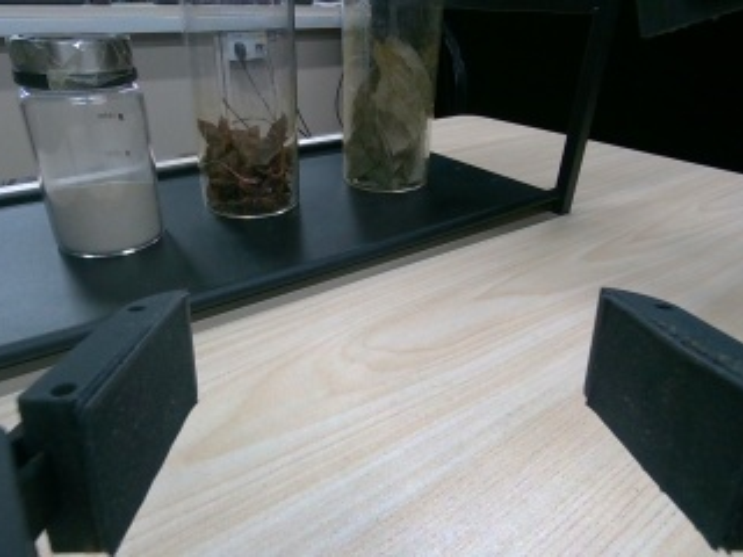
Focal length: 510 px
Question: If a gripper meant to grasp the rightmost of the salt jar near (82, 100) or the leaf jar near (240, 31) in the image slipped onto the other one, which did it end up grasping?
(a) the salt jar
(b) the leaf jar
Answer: a

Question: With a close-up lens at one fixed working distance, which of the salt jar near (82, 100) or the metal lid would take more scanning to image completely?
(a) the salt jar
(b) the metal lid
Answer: a

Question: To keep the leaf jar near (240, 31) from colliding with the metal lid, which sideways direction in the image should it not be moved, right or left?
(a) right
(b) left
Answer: b

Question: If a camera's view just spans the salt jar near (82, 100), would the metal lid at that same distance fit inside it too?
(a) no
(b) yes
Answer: b

